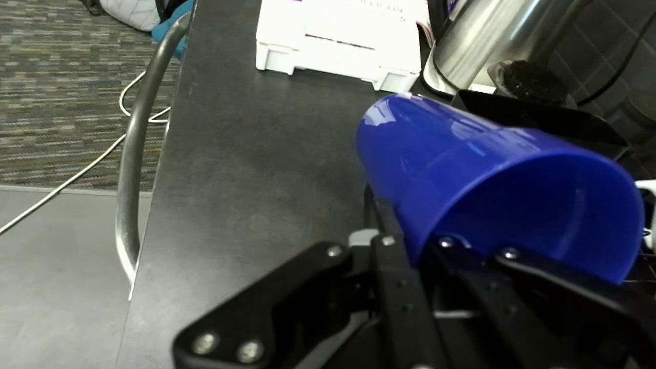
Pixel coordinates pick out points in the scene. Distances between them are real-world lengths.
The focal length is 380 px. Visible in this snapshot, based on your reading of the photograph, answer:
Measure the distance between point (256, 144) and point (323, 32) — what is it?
19.3 centimetres

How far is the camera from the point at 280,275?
0.106 m

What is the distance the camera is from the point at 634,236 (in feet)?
0.490

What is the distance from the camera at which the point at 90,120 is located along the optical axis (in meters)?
1.511

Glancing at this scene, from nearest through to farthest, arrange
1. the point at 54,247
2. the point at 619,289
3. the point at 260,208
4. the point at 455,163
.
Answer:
the point at 619,289
the point at 455,163
the point at 260,208
the point at 54,247

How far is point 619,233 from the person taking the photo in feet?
0.506

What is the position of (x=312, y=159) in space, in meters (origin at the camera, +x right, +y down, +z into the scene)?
(-0.019, -0.031, 0.443)

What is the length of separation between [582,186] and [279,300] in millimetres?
144

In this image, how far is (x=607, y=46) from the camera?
53.8 cm

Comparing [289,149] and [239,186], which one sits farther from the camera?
[289,149]

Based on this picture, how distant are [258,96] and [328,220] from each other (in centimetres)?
19.9

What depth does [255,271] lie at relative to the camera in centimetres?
34.6

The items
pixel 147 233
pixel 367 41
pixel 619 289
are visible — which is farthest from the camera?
pixel 367 41

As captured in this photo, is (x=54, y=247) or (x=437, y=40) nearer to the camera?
(x=437, y=40)

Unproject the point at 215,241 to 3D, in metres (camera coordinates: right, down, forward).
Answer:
(-0.107, 0.053, 0.355)

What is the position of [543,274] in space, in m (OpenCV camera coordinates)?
(0.062, 0.026, 0.108)

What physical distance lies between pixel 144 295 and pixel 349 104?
0.341 meters

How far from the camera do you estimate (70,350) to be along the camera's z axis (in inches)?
41.64

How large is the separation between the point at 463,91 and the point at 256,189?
0.734 ft

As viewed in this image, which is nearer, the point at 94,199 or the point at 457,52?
the point at 457,52

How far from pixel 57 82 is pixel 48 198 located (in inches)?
23.34

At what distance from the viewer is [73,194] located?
1.324m

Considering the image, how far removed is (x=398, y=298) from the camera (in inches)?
3.61
